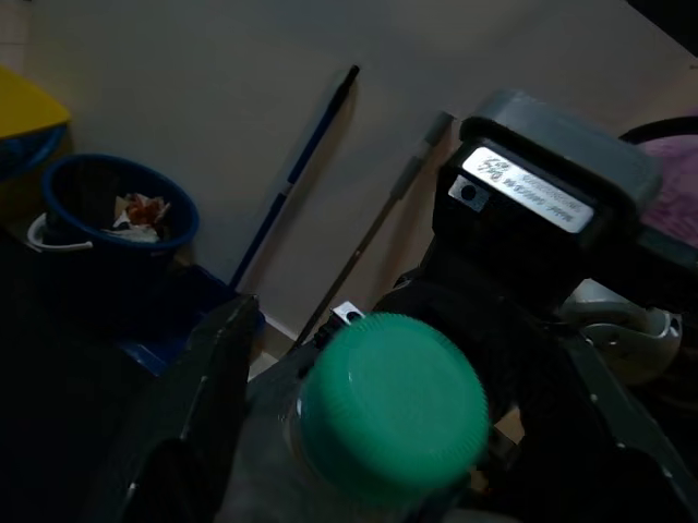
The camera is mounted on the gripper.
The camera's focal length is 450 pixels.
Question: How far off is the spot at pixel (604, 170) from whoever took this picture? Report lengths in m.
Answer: 0.106 metres

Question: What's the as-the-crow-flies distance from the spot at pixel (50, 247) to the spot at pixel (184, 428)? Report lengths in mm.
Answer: 922 millimetres

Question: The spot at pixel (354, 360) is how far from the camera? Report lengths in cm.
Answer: 8.1 centimetres

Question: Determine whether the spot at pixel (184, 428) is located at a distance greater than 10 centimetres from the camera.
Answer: nope

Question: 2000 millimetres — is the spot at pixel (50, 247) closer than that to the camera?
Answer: yep

